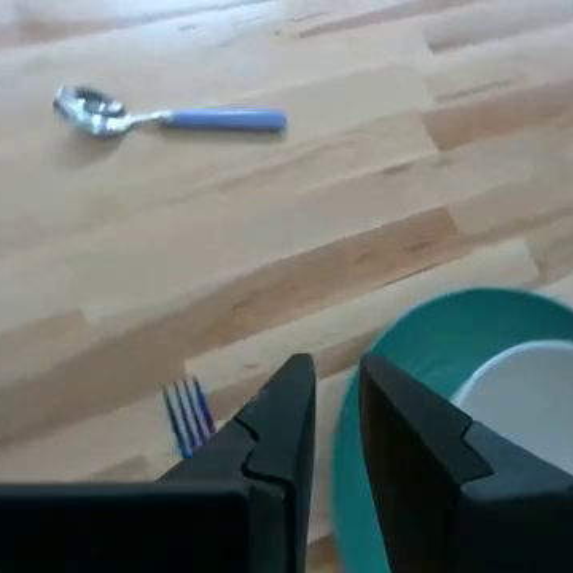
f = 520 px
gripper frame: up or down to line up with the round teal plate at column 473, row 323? down
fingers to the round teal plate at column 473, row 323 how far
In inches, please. 11.0in
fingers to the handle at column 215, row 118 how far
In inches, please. 13.0in
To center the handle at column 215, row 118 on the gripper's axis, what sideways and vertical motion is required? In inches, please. left by 2.9in, then up by 1.8in
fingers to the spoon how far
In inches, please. 13.9in
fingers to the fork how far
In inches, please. 9.9in
